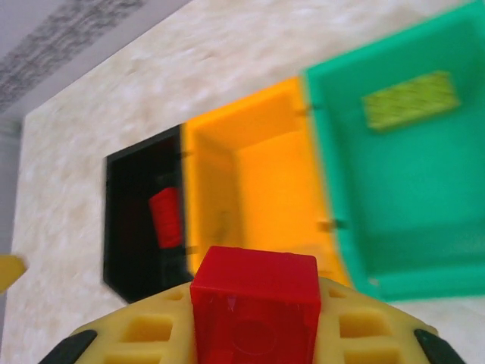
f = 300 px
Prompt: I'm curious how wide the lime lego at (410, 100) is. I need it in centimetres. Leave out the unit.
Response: 3.4

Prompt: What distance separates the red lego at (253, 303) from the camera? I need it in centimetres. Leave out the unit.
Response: 6.5

